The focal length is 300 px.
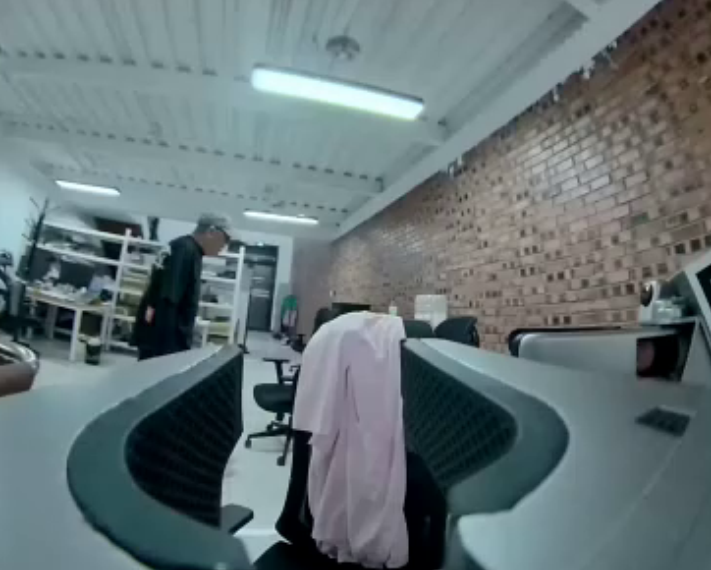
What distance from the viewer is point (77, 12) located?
0.979 metres

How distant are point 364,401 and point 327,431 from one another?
0.123 m

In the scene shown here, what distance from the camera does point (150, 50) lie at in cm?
150.6

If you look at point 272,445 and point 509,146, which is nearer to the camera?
point 509,146

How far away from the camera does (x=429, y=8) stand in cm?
130.5

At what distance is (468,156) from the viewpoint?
2315 millimetres

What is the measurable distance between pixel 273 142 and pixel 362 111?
4.266ft

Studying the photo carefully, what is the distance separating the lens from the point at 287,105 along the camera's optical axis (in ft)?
6.922

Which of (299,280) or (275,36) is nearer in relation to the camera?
(275,36)

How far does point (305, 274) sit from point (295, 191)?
168.7 centimetres

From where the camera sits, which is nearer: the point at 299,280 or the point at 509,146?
the point at 509,146

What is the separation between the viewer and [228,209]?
5.019 m

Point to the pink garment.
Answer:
(352, 455)

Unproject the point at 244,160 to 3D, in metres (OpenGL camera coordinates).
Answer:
(-1.481, 1.608, -3.502)

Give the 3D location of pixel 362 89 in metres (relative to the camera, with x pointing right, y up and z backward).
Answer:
(0.066, 1.222, -1.600)

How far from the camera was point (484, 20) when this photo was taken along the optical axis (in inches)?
53.84

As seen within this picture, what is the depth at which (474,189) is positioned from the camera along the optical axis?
2.277 m

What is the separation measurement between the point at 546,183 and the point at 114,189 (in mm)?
5570
